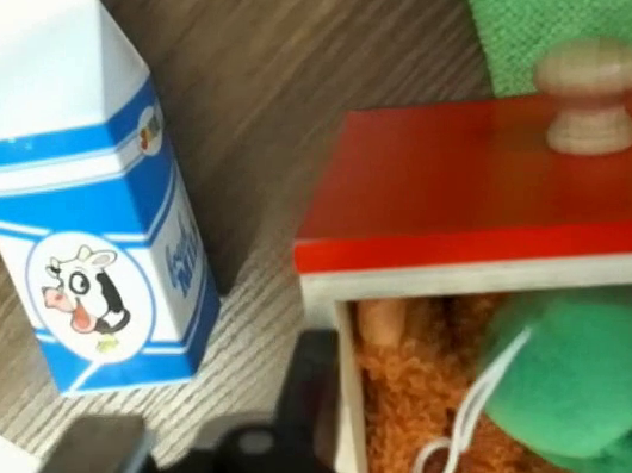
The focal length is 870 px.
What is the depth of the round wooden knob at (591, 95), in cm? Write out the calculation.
True size ≈ 2.3 cm
Endpoints: (591, 38), (591, 154)
Apparent size = 154 - 38 = 116 px
Distance = focal length × true size / apparent size = 870 × 2.3 / 116 = 17.2 cm
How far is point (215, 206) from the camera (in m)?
0.26
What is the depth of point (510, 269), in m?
0.15
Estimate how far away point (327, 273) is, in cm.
15.6
